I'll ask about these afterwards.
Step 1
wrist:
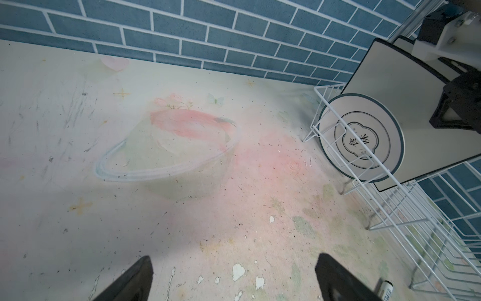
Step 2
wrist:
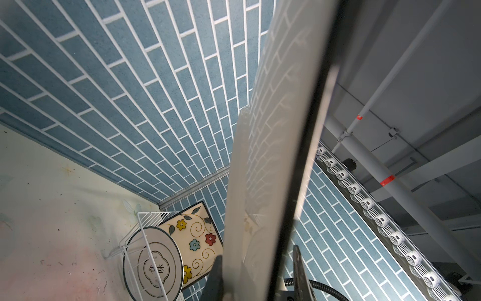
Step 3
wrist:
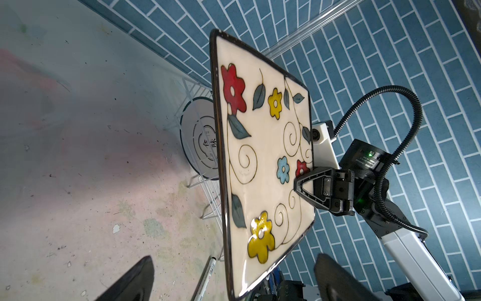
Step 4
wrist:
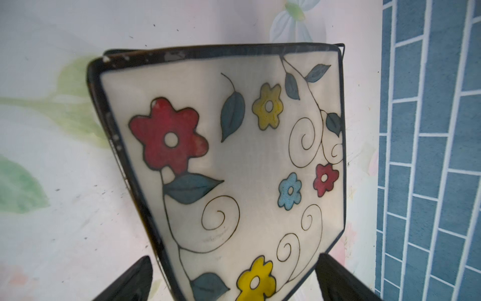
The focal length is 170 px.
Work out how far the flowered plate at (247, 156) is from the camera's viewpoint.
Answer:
133 mm
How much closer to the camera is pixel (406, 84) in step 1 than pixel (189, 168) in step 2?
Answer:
468 mm
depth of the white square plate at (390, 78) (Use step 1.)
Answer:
328 mm
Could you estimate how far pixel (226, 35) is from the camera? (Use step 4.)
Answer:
145 mm
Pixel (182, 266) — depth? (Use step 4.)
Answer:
106 mm
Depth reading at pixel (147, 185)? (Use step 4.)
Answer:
92 mm
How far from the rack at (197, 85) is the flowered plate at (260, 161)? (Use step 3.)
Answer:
590 mm
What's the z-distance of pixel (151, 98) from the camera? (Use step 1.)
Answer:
356 mm
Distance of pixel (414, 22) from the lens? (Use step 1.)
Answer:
535 mm
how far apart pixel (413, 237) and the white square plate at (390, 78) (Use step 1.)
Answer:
336 mm
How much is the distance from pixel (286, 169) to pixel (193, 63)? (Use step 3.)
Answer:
586 mm
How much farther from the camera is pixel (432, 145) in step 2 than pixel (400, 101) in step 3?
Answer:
1451 mm
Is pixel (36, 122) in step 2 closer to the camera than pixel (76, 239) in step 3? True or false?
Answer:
false
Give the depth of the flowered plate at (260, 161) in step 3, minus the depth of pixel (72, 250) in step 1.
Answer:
-30 mm
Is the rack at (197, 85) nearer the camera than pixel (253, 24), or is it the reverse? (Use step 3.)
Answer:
pixel (253, 24)
